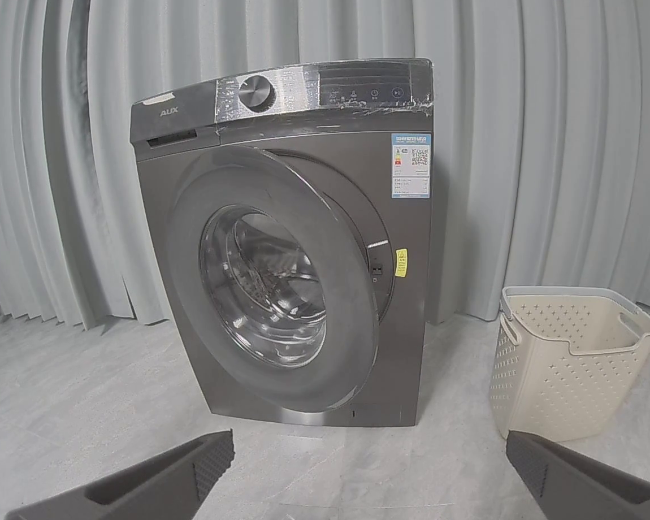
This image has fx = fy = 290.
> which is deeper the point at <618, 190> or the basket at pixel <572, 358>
The point at <618, 190>.
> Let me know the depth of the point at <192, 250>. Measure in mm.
564mm.
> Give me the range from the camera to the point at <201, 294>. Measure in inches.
23.3in.
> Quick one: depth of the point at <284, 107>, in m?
0.471m.
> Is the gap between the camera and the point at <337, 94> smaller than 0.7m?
Yes.
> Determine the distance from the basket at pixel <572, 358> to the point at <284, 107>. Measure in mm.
732mm.
